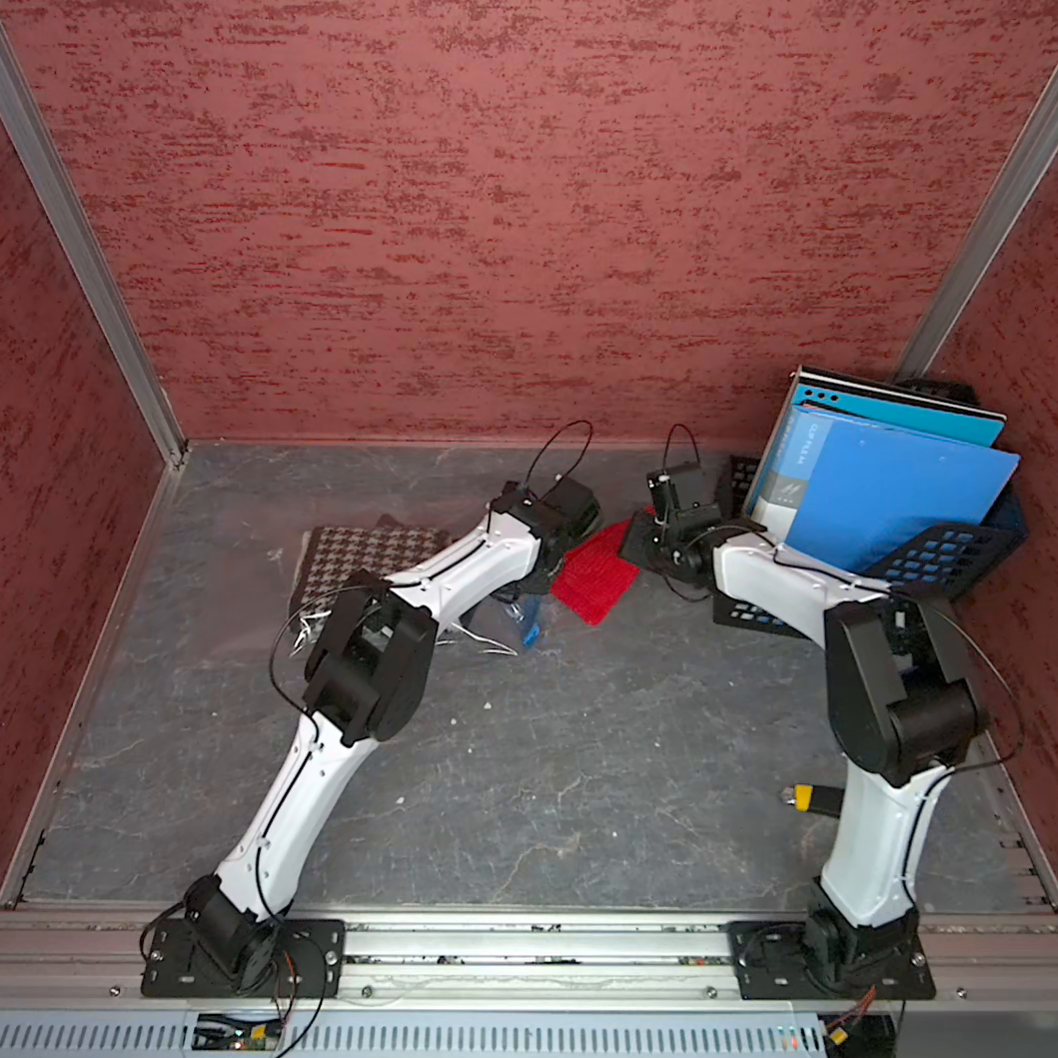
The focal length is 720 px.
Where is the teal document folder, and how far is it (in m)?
(812, 392), 0.876 m
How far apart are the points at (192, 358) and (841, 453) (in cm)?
93.8
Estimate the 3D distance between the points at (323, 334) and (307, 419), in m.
0.187
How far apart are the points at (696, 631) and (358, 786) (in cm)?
50.0
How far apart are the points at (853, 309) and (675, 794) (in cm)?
73.4
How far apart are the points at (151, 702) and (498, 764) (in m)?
0.459
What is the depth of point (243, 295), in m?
1.037
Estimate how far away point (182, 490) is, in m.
1.176
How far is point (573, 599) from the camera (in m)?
1.023
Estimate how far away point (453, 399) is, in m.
1.180
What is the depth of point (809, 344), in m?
1.102
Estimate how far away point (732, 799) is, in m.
0.868
